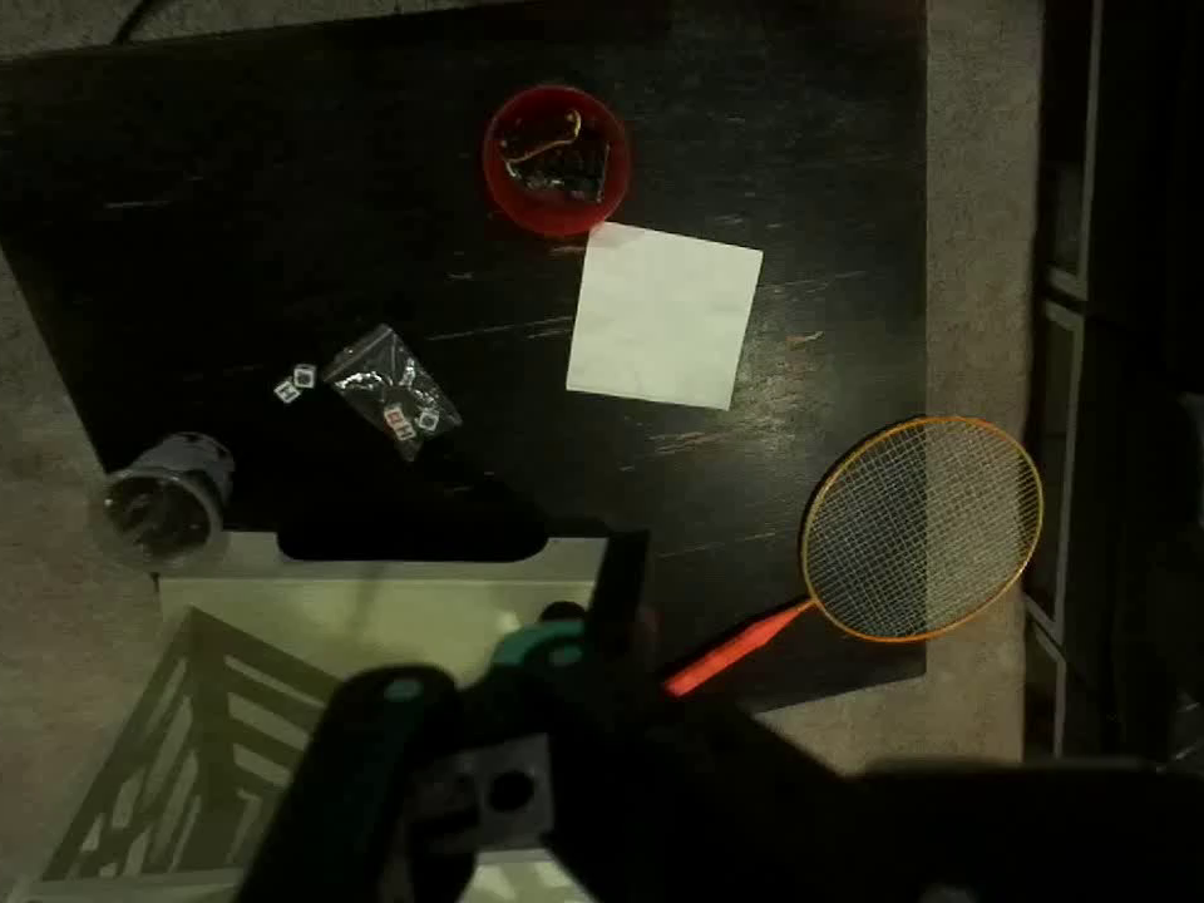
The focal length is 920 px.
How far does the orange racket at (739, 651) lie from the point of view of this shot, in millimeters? I'd estimate 1038 mm.
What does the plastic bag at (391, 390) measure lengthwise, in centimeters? around 11.0 cm
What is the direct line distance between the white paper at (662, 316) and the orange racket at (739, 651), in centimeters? approx 39.3 cm
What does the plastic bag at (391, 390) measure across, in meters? About 0.073 m.
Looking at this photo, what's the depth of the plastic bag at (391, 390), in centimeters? It's about 86.1 cm away.
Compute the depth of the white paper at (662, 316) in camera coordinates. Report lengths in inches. 35.0 in, roughly.
